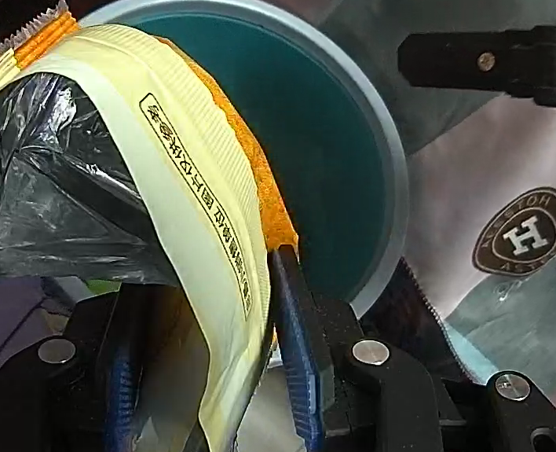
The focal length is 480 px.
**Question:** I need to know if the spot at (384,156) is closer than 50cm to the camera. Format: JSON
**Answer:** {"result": true}

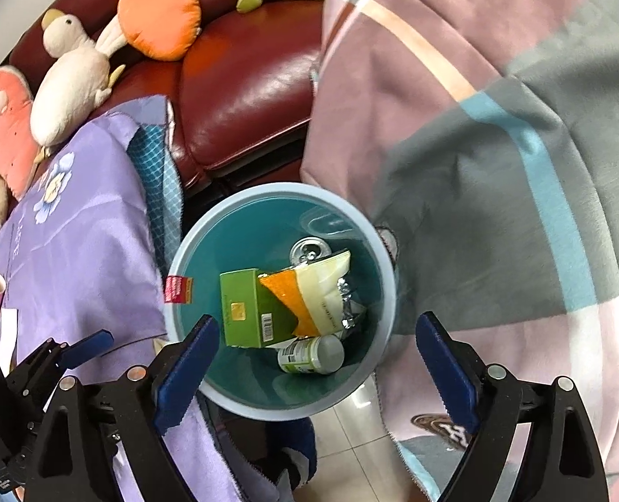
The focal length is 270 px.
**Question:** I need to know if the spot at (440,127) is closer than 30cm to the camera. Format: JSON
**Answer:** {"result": true}

